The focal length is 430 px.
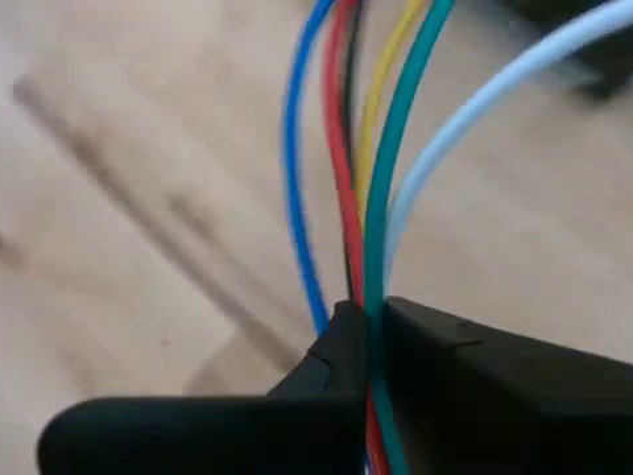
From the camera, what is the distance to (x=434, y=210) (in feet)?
0.587

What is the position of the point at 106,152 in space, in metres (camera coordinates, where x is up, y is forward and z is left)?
(0.039, 0.200, 0.097)

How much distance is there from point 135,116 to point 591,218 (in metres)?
0.207

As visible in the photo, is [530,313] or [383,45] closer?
[530,313]

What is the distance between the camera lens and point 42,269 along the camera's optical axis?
19.2cm

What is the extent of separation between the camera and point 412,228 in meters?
0.178

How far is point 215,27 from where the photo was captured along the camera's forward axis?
0.206m

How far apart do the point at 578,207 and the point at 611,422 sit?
0.528 ft

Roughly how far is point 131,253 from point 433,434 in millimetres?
159

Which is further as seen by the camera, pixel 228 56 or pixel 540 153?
pixel 228 56

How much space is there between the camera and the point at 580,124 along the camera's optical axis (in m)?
0.179

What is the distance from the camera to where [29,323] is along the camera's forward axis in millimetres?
188

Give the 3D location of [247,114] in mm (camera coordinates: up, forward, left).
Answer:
(56, 196, 31)

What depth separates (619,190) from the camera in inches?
6.78

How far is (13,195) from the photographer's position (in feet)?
0.658

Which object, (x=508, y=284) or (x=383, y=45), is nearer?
(x=508, y=284)

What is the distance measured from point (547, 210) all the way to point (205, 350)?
15.4cm
